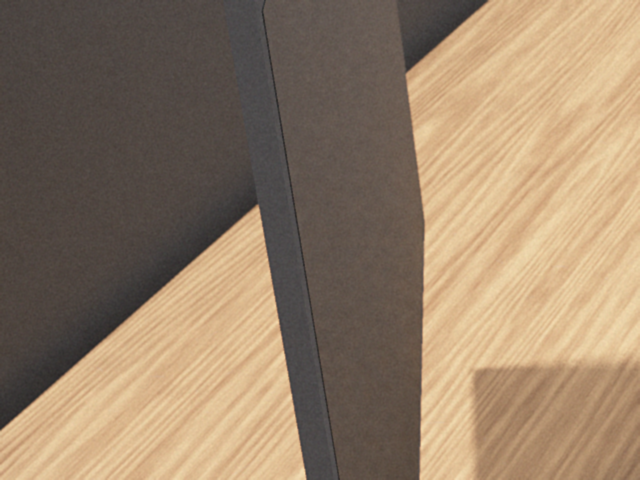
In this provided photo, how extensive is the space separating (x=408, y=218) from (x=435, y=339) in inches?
9.66

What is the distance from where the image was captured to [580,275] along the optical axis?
123.0 cm

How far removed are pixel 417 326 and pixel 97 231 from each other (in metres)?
0.392

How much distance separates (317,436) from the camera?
0.525 m

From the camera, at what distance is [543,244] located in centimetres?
127.8

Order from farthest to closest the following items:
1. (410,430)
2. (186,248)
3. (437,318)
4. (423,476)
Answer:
(186,248) > (437,318) > (423,476) > (410,430)

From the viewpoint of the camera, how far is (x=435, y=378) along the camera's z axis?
1139mm

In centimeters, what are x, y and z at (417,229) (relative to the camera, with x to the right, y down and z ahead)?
(5.4, -0.6, 101.4)

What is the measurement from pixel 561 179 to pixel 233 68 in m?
0.262

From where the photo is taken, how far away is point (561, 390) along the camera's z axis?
1.106m

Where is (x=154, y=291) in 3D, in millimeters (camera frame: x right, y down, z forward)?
(-120, 37, 1337)

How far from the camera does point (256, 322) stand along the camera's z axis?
1236mm

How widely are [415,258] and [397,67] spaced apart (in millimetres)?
103

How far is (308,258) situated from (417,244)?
0.485 metres

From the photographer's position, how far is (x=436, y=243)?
4.273 feet

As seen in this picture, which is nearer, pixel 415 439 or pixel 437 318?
pixel 415 439

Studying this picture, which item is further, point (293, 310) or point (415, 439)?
point (415, 439)

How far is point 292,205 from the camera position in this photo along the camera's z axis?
1.641ft

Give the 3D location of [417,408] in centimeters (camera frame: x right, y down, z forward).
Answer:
(4.7, 8.1, 88.0)

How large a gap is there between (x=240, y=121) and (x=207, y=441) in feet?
1.225

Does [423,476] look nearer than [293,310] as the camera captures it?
No

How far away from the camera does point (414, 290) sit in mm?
941

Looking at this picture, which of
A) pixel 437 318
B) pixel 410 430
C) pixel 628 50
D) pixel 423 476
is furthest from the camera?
pixel 628 50
